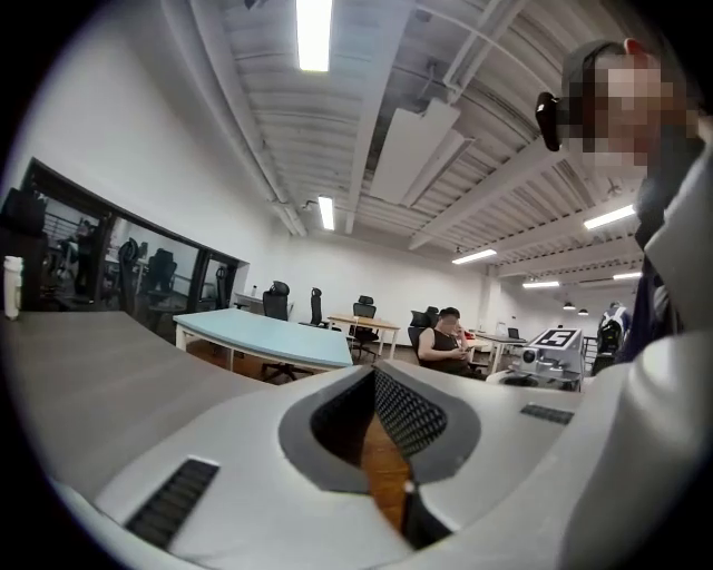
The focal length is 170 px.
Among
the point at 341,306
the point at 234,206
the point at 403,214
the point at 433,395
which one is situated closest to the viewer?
the point at 433,395

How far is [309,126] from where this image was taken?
1.509 m

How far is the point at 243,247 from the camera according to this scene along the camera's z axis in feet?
8.549

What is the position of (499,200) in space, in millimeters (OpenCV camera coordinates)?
(1981, -1189, 2089)

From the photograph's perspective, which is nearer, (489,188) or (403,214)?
(489,188)

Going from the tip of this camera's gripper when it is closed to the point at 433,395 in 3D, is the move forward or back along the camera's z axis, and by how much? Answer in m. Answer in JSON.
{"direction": "back", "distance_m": 0.039}

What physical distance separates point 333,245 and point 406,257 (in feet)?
6.128

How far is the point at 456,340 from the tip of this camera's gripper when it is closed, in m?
1.728

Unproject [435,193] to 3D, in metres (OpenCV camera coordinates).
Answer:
(1.000, -1.333, 2.391)

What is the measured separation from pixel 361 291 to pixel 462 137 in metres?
3.472

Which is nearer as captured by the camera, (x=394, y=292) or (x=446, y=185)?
(x=446, y=185)

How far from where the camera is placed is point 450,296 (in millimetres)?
4440

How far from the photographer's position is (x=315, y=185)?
2.722 meters

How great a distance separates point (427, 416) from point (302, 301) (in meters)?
4.045

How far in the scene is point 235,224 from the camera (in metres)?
2.238

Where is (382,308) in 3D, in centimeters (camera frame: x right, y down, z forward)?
(28.3, 77.2, 408.1)

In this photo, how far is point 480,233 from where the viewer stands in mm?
3201

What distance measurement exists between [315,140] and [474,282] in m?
5.150

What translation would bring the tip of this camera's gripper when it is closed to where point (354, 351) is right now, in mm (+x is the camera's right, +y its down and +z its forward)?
(-340, 1444, 3120)

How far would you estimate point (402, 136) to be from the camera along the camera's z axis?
125.2 centimetres

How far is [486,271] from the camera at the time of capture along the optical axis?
15.629ft

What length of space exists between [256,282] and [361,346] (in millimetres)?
2677

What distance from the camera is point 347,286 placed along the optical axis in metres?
3.971

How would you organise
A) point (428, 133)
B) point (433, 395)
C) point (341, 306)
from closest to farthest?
point (433, 395) → point (428, 133) → point (341, 306)

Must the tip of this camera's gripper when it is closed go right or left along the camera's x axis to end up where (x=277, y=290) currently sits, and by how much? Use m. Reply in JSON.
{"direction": "left", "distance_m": 1.036}

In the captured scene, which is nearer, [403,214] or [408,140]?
[408,140]

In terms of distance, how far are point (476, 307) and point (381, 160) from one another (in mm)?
4789
